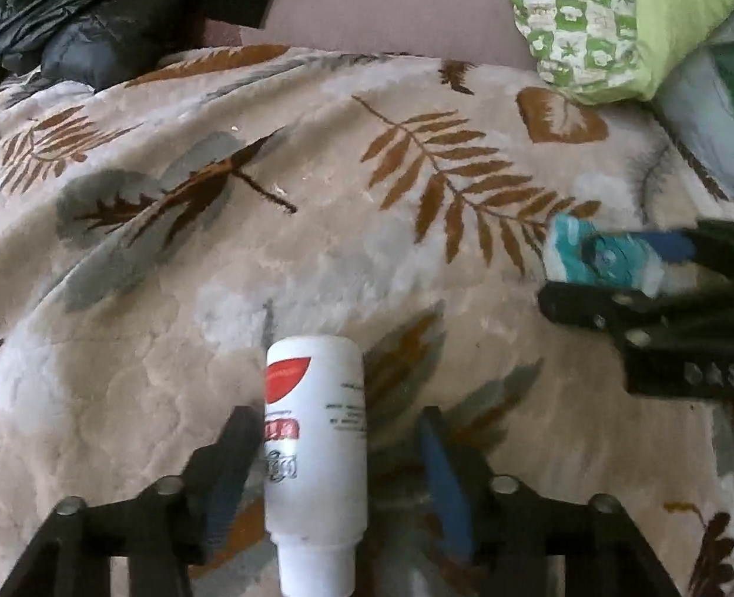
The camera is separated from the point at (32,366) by 3.8 inches.
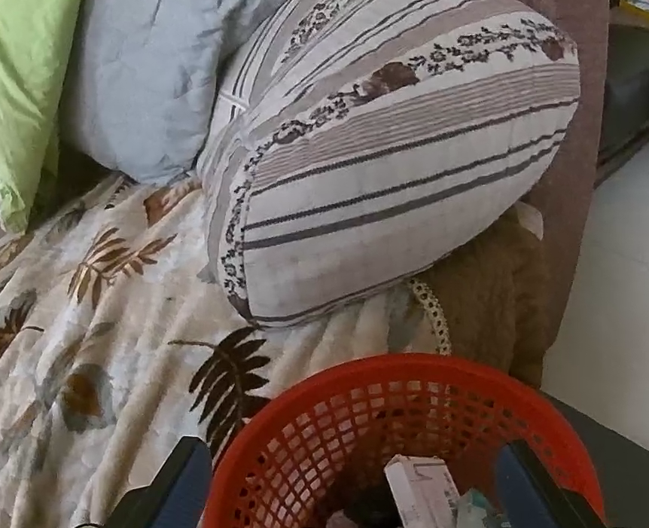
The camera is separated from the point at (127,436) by 11.1 inches.
